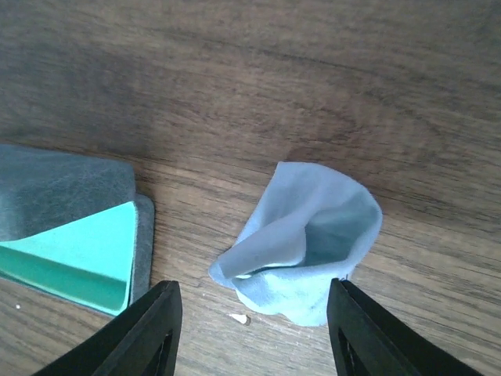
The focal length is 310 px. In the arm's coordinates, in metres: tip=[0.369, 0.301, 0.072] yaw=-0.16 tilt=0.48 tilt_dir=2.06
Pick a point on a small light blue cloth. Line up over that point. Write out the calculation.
Small light blue cloth: pixel (314, 225)
Going straight down, the gripper lands at: (272, 274)
Offset right in the picture: about 0.013 m
Offset up in the picture: about 0.017 m
Picture right, in the arm's axes = (cos(yaw), sin(yaw)) = (cos(-0.16), sin(-0.16)) = (0.987, -0.159)
Picture up, in the arm's axes = (-sin(yaw), cos(yaw)) = (0.159, 0.987)
Move = offset right * picture right + offset up * picture up = 0.013 * (0.987, -0.159) + 0.017 * (0.159, 0.987) = (0.016, 0.015) m
Target = tip + move = (0.369, 0.301) + (0.016, 0.015) = (0.385, 0.316) m
Length of the move = sqrt(0.016^2 + 0.015^2) = 0.022 m
Lined up to begin with (within 0.02 m)? 0.022 >= 0.02, so no
